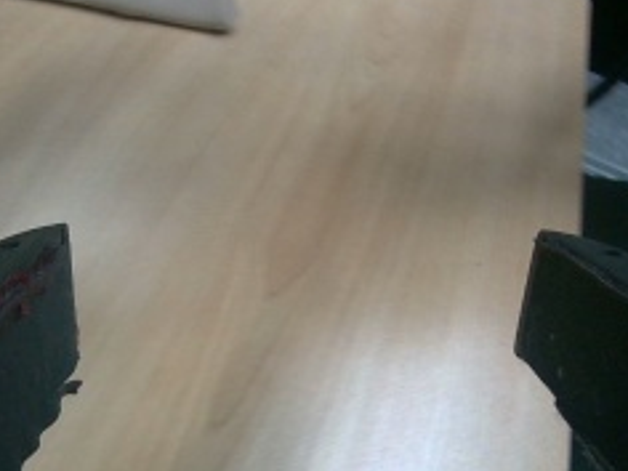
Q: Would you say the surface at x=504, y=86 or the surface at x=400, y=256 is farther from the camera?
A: the surface at x=504, y=86
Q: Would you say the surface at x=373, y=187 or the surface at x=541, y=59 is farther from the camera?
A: the surface at x=541, y=59
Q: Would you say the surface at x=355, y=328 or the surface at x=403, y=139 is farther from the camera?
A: the surface at x=403, y=139
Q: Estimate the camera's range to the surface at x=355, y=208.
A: 27.5 cm
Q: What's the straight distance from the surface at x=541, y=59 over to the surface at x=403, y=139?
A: 14.0 cm
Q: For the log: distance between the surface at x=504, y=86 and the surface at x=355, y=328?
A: 20.4 cm
